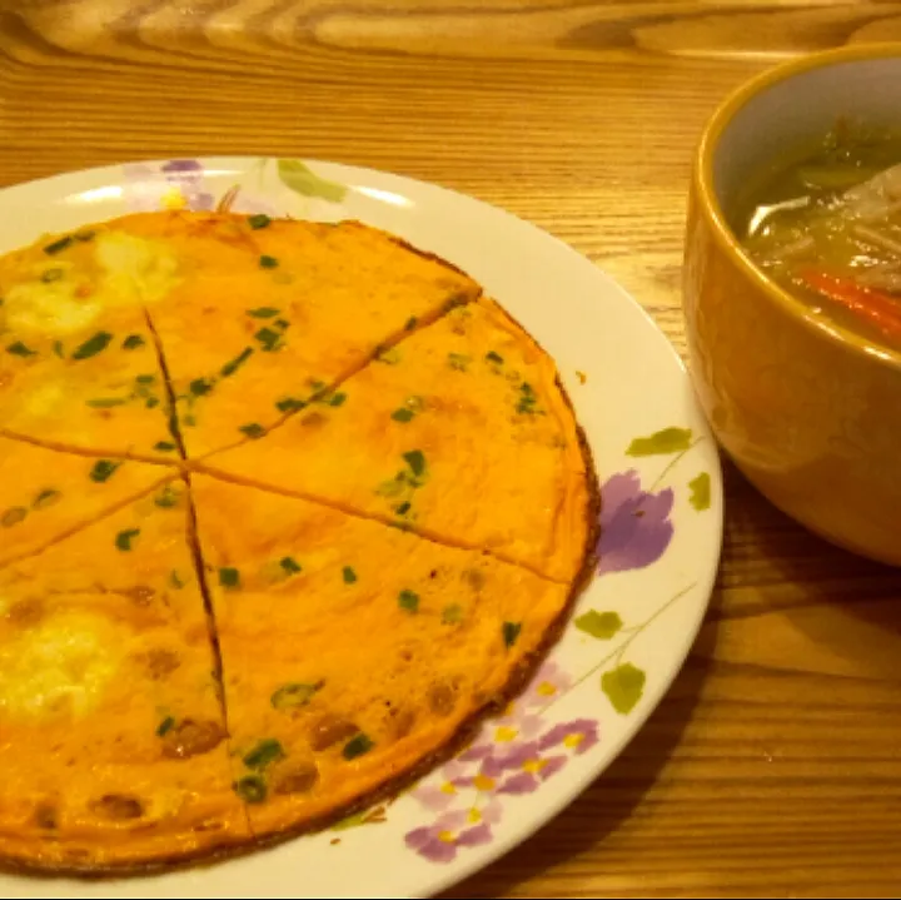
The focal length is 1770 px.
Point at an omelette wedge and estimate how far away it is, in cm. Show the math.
Location: (443, 446)
Edge pixels: (203, 461), (586, 461)
Span in the image = 586 − 203 = 383 px
Real span ≈ 10.0 cm
Depth = focal length × real span / span in the image = 1770 × 10.0 / 383 = 46.2 cm
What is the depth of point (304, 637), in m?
0.420
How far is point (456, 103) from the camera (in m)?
0.606
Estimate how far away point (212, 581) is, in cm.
43.0
